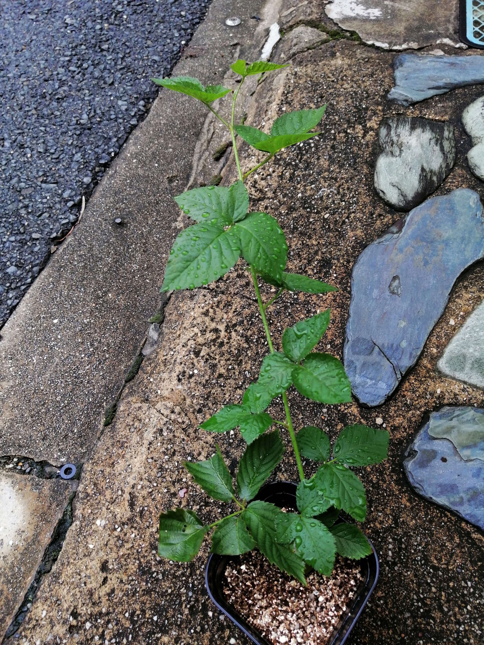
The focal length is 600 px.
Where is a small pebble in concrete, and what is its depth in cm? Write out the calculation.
Position in the image: (413, 160)
Edges: (391, 204), (432, 121)
Span in the image = sqrt((432 - 391)**2 + (204 - 121)**2) = 93 px
Physical span ~ 9.3 cm
Depth = focal length * physical span / span in the image = 600 * 9.3 / 93 = 60.0 cm
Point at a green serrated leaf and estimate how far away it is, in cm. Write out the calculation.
Position in the image: (267, 538)
Edges: (250, 504), (304, 585)
Span in the image = sqrt((304 - 250)**2 + (585 - 504)**2) = 97 px
Physical span ~ 5.8 cm
Depth = focal length * physical span / span in the image = 600 * 5.8 / 97 = 35.9 cm
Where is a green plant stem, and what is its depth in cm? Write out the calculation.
Position in the image: (271, 351)
Edges: (250, 266), (302, 477)
Span in the image = sqrt((302 - 250)**2 + (477 - 266)**2) = 217 px
Physical span ~ 13.4 cm
Depth = focal length * physical span / span in the image = 600 * 13.4 / 217 = 37.1 cm
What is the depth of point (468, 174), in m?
0.59
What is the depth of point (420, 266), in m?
0.55
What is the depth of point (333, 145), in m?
0.64
